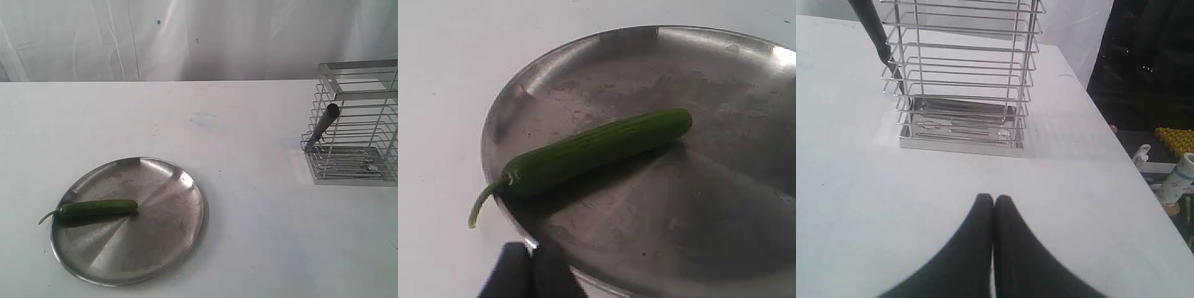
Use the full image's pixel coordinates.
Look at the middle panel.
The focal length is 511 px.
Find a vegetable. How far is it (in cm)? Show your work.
Pixel: (594, 152)
Opposite edges: (478, 198), (687, 110)
Span in the image = sqrt((687 - 478)^2 + (198 - 110)^2) = 227 px
True span ≈ 14.6 cm
Depth = focal length * true span / span in the image = 511 * 14.6 / 227 = 32.9 cm
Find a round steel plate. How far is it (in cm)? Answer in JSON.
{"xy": [743, 229], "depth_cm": 27.5}
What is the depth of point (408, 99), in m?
0.403
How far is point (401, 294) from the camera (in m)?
0.266
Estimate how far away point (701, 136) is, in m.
0.332
